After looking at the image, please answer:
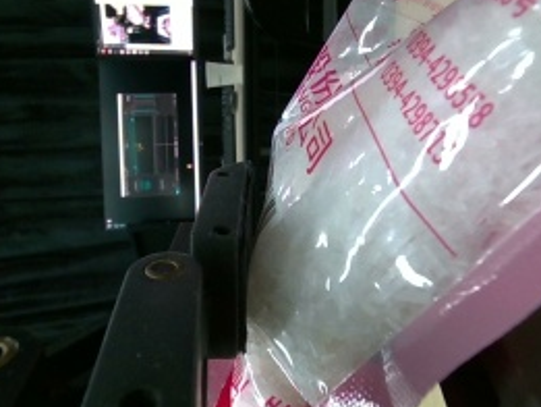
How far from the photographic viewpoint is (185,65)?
5.525 feet

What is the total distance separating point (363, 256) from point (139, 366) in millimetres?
38

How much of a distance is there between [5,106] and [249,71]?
134.9cm

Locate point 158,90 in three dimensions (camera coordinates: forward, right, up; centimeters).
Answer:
(169.4, -42.0, 42.5)

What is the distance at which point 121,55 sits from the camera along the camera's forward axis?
1.66 meters

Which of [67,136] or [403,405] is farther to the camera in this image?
[67,136]

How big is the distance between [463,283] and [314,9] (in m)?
1.24

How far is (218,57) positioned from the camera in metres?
1.77

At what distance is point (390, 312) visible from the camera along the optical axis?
0.07 m

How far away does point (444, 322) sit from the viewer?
2.48 inches

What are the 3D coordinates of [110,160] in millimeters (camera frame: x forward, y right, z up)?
(1736, -613, 164)

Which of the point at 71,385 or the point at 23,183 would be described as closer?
the point at 71,385

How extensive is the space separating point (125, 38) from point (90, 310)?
50.25 inches

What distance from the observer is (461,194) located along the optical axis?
64 millimetres

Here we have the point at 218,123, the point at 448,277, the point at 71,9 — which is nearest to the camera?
the point at 448,277

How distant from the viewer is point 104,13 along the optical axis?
5.213 ft

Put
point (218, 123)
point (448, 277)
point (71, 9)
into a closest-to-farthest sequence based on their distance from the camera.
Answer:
point (448, 277) → point (218, 123) → point (71, 9)

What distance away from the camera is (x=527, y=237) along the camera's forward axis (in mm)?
57

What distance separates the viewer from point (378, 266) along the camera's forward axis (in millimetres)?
71

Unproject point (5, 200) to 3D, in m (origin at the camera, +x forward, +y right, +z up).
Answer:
(2.061, -1.210, 0.015)

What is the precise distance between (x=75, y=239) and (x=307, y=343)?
223.7 centimetres

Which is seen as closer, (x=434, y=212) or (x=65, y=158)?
(x=434, y=212)

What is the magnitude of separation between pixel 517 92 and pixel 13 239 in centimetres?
237.3
